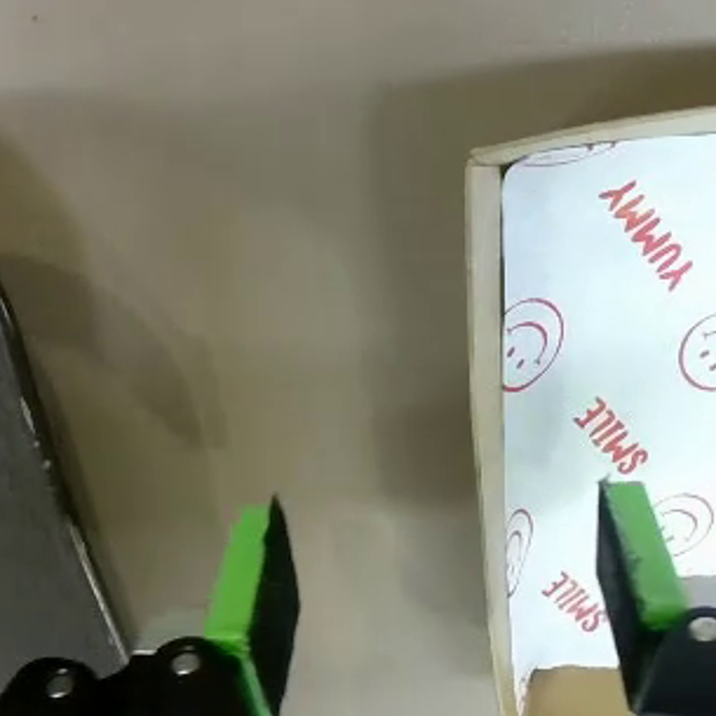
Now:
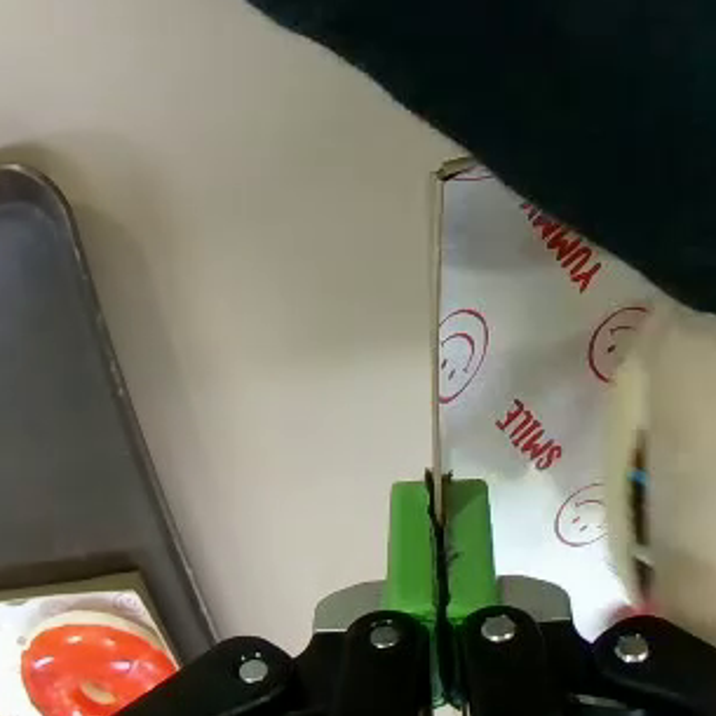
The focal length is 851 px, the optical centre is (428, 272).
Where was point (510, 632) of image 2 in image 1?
on the gripper
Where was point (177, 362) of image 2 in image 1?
hidden
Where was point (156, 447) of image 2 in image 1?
hidden
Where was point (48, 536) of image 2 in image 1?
out of view
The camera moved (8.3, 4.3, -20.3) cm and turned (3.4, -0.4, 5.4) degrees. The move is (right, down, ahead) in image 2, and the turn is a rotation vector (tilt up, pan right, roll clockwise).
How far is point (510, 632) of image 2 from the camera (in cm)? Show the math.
In image 1: it moves with the camera, so can't triangulate
Depth ≈ 9.9 cm
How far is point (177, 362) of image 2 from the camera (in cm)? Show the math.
In image 1: hidden, so can't triangulate
Depth ≈ 37.9 cm
